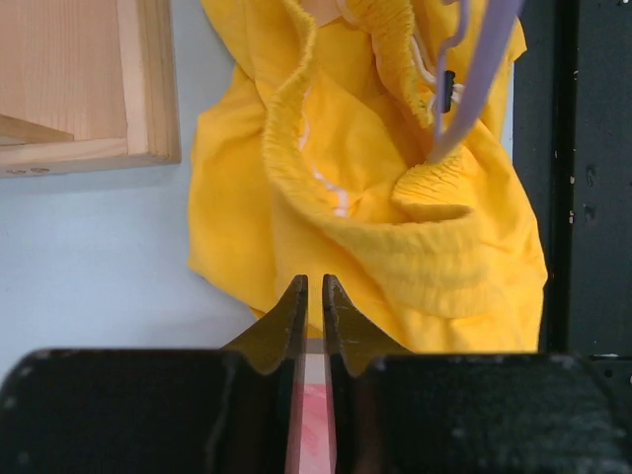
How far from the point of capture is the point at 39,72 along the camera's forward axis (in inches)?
12.99

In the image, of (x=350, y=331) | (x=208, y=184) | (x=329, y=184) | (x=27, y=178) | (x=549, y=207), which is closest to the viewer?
(x=350, y=331)

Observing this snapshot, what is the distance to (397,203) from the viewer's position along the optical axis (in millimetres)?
213

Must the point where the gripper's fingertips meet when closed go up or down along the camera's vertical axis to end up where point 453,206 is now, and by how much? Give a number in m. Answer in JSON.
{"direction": "up", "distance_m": 0.035}

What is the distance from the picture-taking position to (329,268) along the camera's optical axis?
0.658 feet

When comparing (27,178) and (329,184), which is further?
(27,178)

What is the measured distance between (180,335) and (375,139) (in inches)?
9.27

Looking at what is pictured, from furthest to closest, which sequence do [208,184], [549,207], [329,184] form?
[549,207], [208,184], [329,184]

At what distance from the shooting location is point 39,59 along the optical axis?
0.329 m

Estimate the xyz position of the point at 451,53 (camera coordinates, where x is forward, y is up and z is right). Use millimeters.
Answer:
(228, 111, 79)

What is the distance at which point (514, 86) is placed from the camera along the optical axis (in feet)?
0.964

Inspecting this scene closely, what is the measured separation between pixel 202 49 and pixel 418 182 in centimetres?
22.0

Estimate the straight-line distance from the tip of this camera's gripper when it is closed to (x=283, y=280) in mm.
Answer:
66

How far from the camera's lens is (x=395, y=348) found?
83mm

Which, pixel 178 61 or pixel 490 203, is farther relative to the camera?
pixel 178 61

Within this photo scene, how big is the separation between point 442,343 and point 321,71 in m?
0.180

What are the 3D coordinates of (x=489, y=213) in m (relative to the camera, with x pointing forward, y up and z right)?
(0.237, 0.016, 0.105)

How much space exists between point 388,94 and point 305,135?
0.066 meters

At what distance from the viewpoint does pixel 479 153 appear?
0.240 metres

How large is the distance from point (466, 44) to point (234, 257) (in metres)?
0.198

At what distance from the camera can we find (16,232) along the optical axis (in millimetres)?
349

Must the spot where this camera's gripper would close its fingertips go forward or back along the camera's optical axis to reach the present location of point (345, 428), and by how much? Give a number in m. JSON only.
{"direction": "back", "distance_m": 0.088}

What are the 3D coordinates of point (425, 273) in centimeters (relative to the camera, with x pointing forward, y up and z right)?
(17.8, -1.5, 4.9)

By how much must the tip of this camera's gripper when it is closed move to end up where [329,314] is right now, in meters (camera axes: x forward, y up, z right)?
(-0.043, -0.003, 0.005)

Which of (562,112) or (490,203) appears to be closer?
(490,203)

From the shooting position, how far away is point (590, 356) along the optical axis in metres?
0.291

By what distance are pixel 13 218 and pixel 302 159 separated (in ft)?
0.983
